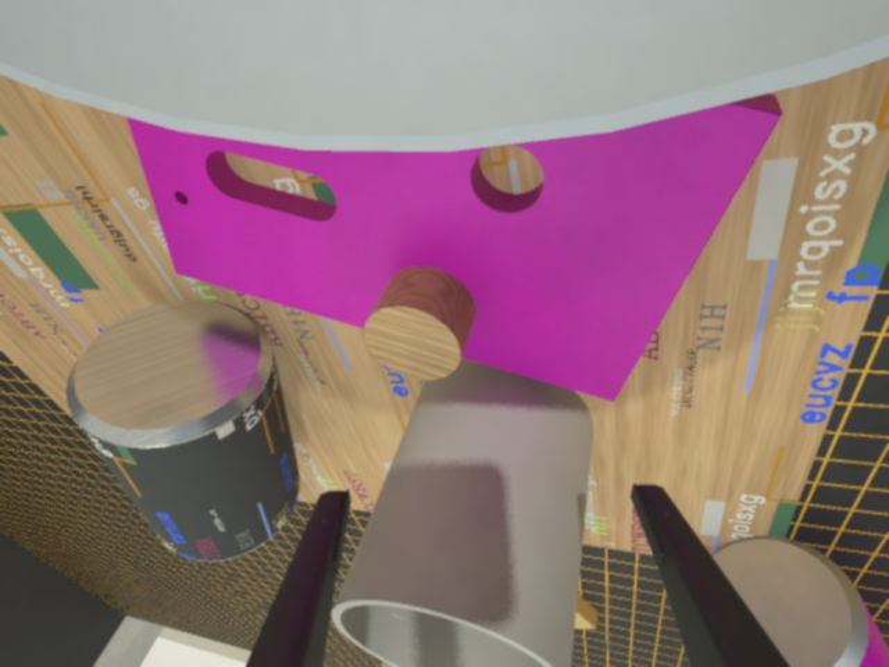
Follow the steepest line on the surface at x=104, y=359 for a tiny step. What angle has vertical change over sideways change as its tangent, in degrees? 90
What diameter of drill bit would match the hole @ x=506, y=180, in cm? 2
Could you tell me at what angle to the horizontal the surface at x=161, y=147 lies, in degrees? 0
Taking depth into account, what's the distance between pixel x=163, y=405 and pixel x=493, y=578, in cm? 13
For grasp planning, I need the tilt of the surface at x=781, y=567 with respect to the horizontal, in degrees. 90
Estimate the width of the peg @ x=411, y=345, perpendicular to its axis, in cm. 3
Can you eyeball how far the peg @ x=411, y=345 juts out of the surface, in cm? 2
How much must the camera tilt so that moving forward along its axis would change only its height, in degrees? 47
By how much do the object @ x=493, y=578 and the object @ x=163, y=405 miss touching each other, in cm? 5
